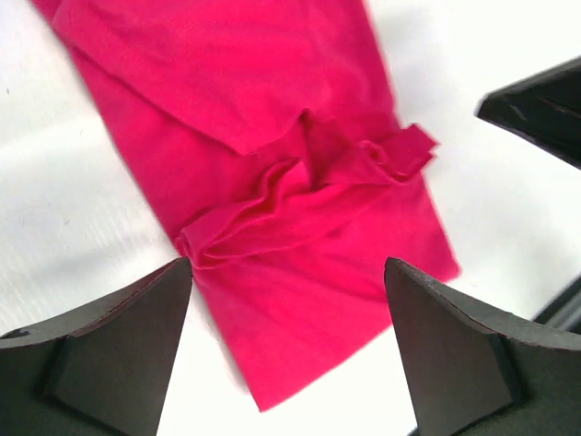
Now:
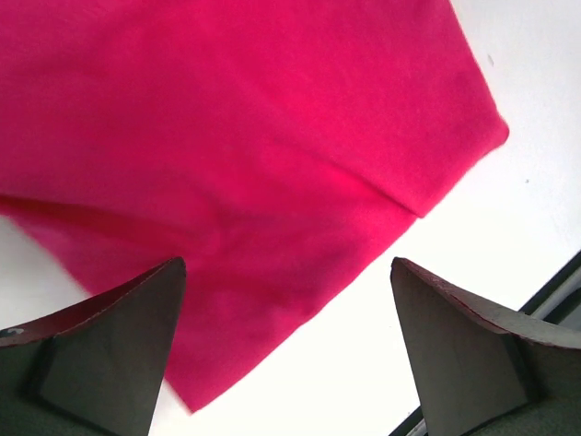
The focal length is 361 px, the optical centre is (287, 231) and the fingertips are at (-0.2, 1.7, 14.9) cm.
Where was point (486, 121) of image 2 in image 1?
[448, 261]
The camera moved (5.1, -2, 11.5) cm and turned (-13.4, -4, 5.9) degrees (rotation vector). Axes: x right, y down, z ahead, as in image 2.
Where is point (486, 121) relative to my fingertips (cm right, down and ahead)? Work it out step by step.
In image 1: (448, 261)
Lens distortion: too large to triangulate
Estimated depth ~ 18.7 cm
Right of the camera ~ 10.5 cm
Down from the camera ~ -5.9 cm
Offset = (right, down, depth) - fingertips = (10.5, -5.9, 18.7) - (-0.2, 1.7, 14.9) = (10.7, -7.6, 3.8) cm
Would closing now pinch that exact spot? no
